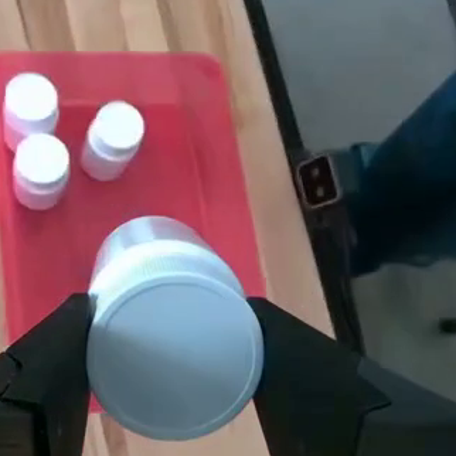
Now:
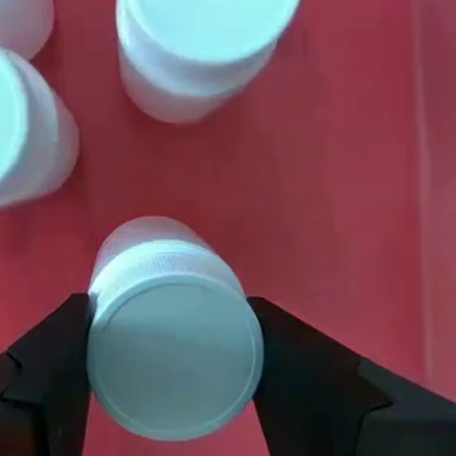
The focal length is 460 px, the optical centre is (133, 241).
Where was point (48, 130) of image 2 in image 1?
[68, 168]
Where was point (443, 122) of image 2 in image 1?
[207, 183]
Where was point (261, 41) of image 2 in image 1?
[135, 141]
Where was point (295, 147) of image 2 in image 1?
[151, 191]
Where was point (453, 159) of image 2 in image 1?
[212, 197]
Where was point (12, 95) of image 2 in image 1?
[64, 153]
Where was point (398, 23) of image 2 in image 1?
[185, 147]
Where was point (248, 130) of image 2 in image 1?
[132, 184]
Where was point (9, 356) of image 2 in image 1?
on the gripper
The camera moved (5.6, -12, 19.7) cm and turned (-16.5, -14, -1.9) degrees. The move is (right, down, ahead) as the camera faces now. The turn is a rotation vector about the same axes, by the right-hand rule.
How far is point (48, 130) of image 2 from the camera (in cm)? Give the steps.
Same point in image 1: (68, 168)
Lens distortion: small
Corrected for the turn = (68, 168) rotated by (16.5, 14, 1.9) degrees = (186, 21)
Shift in x = 186 - 48 = 138 px
Pixels from centre = 186 - 133 = 53 px
Depth = (focal length * move right - pixels from centre * move ahead) / shift = (460 * 5.6 - 53 * 19.7) / 138 = (2576 - 1044.1) / 138 = 1531.9 / 138 = 11.1 cm
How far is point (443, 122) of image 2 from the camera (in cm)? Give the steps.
Same point in image 1: (207, 183)
Lens distortion: too large to triangulate
Estimated depth ~ 16.5 cm
